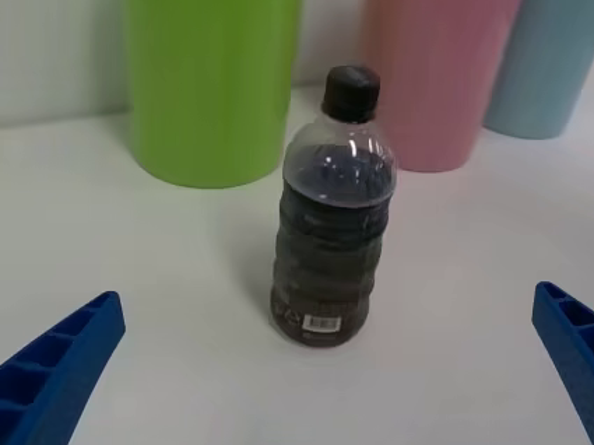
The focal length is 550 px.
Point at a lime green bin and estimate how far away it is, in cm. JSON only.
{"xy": [214, 41], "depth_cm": 43.5}
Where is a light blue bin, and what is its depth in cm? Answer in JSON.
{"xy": [556, 31], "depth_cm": 60.6}
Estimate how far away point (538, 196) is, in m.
0.562
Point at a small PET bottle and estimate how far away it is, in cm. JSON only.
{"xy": [331, 207], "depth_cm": 30.7}
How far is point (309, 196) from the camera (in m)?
0.308
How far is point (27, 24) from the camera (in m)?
0.515
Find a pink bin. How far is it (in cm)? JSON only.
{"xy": [442, 44], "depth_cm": 50.6}
